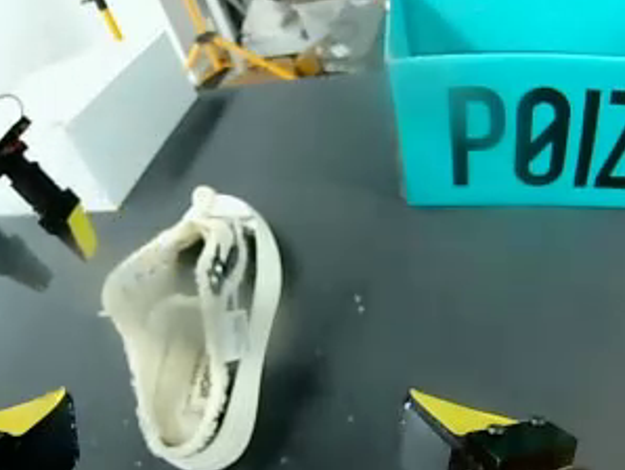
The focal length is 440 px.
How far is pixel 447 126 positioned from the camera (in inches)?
14.04

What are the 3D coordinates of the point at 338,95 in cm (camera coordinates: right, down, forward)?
(4.1, -19.9, 61.7)

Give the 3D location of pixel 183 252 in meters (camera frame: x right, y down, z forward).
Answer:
(-0.104, 0.014, 0.350)

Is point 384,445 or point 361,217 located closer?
point 384,445

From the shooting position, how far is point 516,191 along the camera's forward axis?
1.262 ft

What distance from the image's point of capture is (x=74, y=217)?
0.897ft

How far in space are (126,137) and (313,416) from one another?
1.491ft

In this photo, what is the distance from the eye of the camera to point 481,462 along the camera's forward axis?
0.233 feet

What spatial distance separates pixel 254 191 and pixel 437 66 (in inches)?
10.35

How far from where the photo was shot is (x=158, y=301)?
1.074 ft

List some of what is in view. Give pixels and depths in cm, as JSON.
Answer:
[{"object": "shoebox", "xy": [586, 135], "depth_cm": 32.1}, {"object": "shoe", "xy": [194, 326], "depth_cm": 32.5}]

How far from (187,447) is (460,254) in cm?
27.0

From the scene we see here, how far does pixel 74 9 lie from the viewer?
5.359 ft

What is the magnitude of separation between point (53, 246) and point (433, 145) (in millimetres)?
495

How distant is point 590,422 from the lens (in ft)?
0.811

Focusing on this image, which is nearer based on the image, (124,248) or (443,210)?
(443,210)

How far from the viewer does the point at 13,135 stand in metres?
0.230

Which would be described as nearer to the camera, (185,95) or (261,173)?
(261,173)
